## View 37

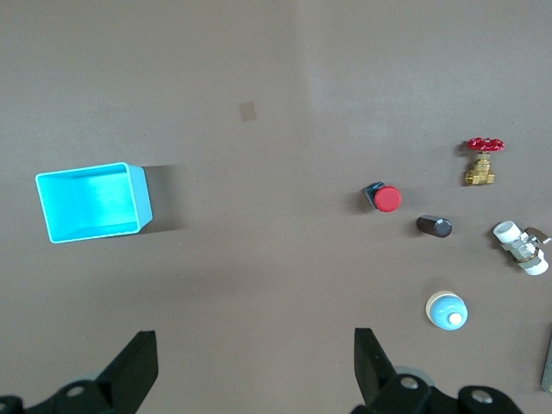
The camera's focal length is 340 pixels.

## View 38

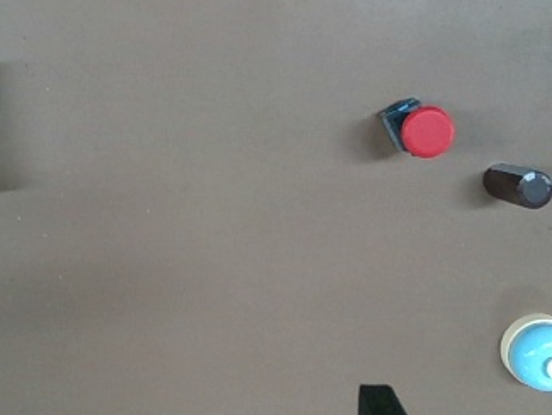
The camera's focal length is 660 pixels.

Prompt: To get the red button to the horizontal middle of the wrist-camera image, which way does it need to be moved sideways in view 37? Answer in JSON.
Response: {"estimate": "left"}

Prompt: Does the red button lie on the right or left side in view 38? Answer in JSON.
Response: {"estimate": "right"}

